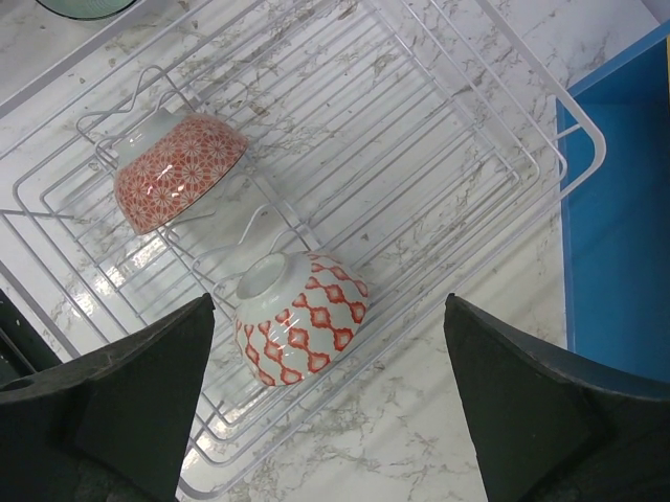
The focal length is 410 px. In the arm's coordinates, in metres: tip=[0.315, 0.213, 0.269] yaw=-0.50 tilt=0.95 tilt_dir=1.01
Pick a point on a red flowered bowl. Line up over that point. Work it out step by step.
Red flowered bowl: pixel (175, 157)
Spot straight below the gripper: (314, 298)
Offset right in the image ≈ -0.094 m
Offset up in the image ≈ 0.097 m
Image right, in the arm's axes = (cos(yaw), sin(yaw)) = (cos(-0.50), sin(-0.50)) = (0.878, -0.479)
Image up, in the arm's axes = (-sin(yaw), cos(yaw)) = (0.479, 0.878)
Move = offset right × image right + offset up × image up = -0.094 × (0.878, -0.479) + 0.097 × (0.479, 0.878) = (-0.036, 0.130) m
New position = tip + move = (0.315, 0.213) + (-0.036, 0.130) = (0.279, 0.343) m
Length of the move = √((-0.036)² + 0.130²) = 0.135 m
Lined up before the move (within 0.02 m)? 0.135 ≥ 0.02, so no
